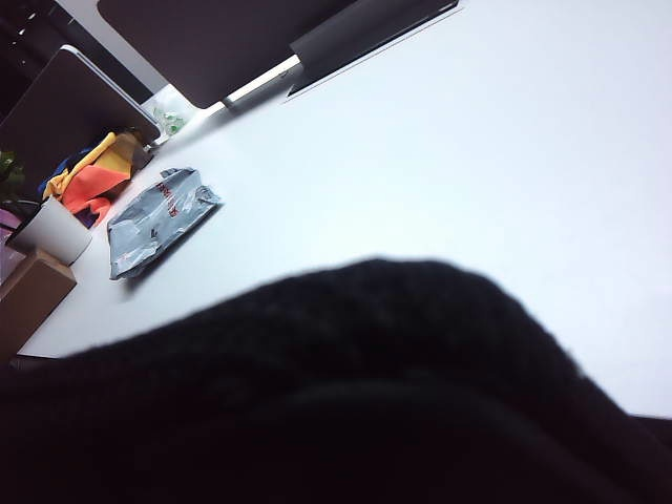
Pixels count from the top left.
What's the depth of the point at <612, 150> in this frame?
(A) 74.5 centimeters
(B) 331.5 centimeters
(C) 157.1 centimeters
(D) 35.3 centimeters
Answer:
(D) 35.3 centimeters
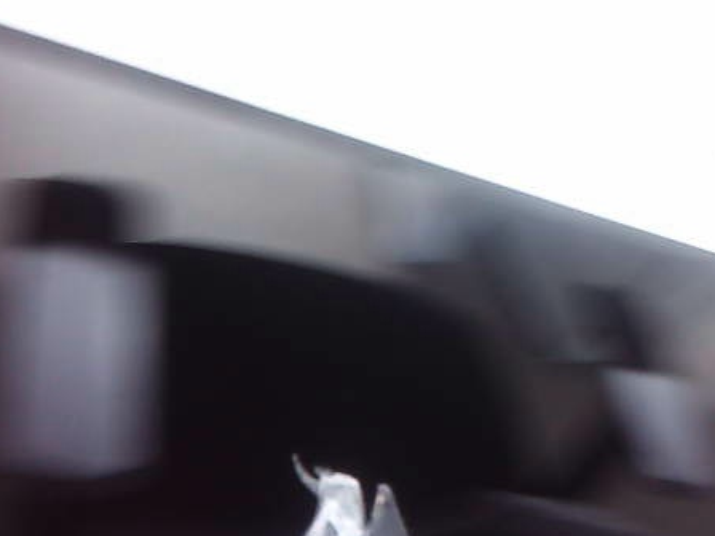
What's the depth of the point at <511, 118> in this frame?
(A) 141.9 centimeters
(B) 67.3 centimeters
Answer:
(B) 67.3 centimeters
